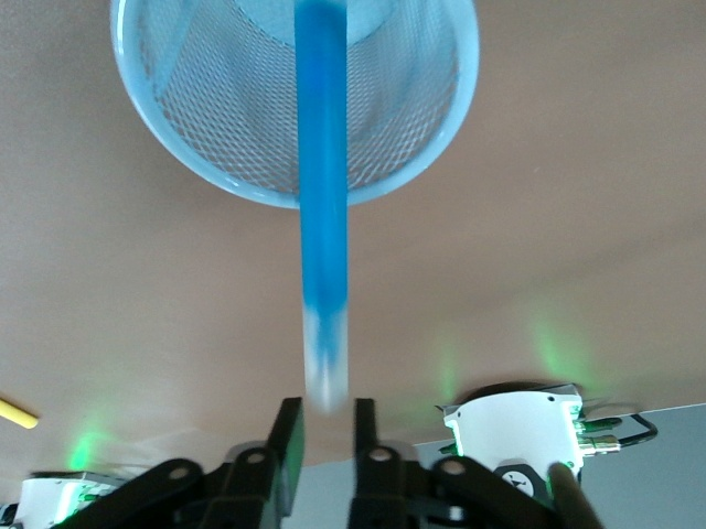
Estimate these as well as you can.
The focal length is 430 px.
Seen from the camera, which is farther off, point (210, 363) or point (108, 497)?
point (210, 363)

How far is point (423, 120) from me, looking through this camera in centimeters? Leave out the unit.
13.1

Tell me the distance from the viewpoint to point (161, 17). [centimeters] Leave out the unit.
12.0

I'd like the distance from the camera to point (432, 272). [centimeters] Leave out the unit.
34.3

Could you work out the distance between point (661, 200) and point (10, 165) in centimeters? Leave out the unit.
40.5

